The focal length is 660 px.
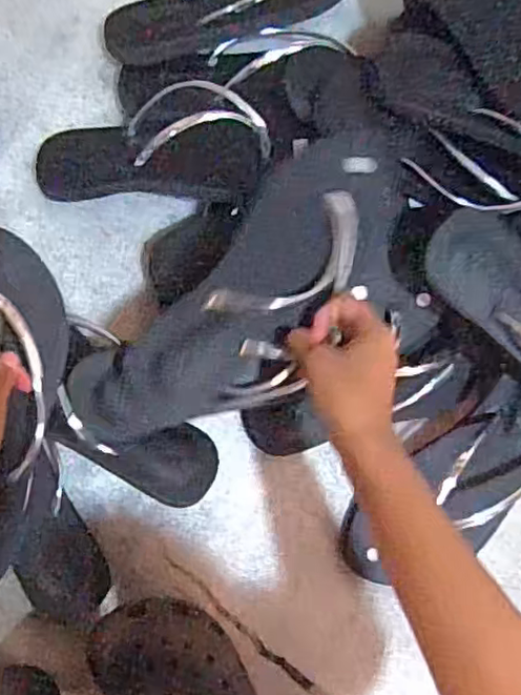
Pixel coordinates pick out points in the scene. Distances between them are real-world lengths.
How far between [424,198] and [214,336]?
0.209 meters

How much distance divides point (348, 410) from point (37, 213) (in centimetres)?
32.7

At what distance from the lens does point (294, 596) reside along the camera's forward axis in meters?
0.557

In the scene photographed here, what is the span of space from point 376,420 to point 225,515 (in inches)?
7.57

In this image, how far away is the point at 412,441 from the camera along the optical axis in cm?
61.2

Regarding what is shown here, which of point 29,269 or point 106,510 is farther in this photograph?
point 106,510

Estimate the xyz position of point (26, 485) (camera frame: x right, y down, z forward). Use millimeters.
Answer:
(-187, 110, 499)

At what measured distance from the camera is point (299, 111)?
0.562 metres

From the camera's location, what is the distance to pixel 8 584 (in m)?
0.497

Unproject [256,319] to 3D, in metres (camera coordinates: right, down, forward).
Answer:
(-0.005, -0.021, 0.516)

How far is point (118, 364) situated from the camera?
20.23 inches

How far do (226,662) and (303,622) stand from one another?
0.242ft

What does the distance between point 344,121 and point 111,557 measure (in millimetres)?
400

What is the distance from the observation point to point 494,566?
61.3cm

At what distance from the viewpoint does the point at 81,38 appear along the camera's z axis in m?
0.600

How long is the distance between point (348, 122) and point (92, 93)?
0.752 feet

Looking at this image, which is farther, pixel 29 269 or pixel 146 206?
pixel 146 206

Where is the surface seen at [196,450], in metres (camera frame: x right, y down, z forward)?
(-0.054, 0.087, 0.543)

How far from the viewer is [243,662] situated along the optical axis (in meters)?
0.523

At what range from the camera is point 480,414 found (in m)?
0.581

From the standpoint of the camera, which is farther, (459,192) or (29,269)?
(459,192)
